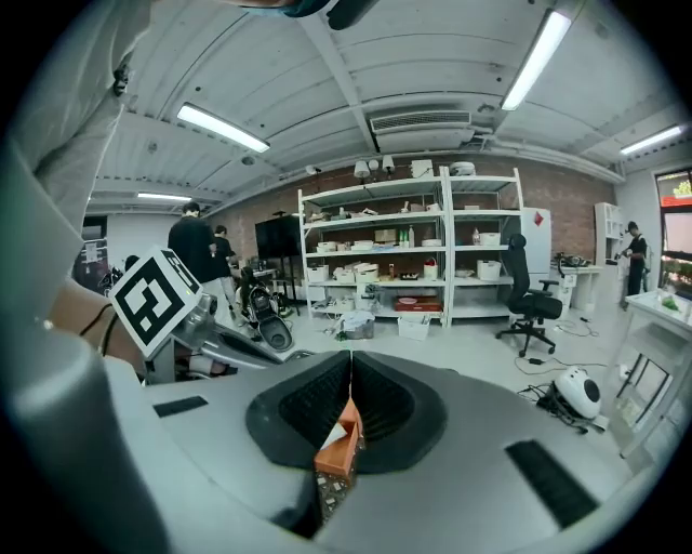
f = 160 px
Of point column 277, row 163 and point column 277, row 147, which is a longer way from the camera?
point column 277, row 163
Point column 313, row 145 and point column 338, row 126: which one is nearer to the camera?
point column 338, row 126
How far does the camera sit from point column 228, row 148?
1.91 m
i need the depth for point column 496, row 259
1.99 m
